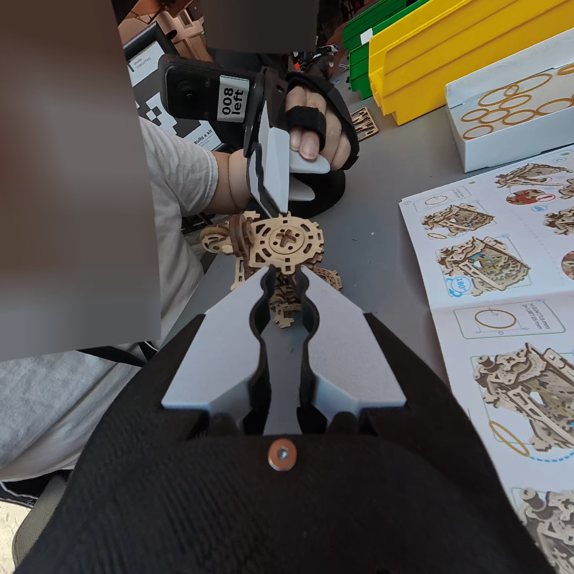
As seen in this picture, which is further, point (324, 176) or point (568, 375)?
point (324, 176)

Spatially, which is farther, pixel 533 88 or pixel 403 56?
pixel 403 56

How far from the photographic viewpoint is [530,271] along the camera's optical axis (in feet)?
0.504

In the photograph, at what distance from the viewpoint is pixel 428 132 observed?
34.1 cm

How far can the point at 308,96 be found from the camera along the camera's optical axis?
0.215 metres

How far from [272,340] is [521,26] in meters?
0.486

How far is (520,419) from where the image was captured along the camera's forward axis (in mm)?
117

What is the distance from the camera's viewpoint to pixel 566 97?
9.93 inches

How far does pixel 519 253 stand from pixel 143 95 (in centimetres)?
87.9

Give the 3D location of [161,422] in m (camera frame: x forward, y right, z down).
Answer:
(0.060, -0.031, 0.034)

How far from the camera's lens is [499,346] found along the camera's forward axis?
137 millimetres

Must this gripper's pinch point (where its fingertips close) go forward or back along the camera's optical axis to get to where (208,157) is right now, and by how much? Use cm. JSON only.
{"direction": "forward", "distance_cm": 26.0}

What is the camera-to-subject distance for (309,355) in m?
0.077

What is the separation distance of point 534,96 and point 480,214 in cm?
22.0

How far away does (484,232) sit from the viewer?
0.183 m

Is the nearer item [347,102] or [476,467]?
[476,467]

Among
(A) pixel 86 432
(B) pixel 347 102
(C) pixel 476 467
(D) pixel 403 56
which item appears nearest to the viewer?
(C) pixel 476 467

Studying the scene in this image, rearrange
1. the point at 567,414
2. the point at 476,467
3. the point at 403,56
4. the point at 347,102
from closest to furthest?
the point at 476,467 → the point at 567,414 → the point at 403,56 → the point at 347,102

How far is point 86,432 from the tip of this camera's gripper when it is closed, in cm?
28.9

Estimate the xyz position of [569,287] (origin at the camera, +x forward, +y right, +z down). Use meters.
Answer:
(0.143, 0.168, 0.000)

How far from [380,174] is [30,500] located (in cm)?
80.7

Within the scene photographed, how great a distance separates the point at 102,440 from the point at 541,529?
0.534ft

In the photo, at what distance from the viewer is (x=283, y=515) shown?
4.2 centimetres

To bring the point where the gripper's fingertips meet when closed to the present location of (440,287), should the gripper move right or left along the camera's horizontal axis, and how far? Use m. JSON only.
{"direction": "right", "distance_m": 0.113}

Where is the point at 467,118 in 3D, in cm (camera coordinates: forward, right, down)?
(31.5, 23.6, -22.0)

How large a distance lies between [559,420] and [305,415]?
0.131 metres

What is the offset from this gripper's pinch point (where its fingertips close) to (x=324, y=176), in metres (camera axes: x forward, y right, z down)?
(0.200, 0.057, -0.149)
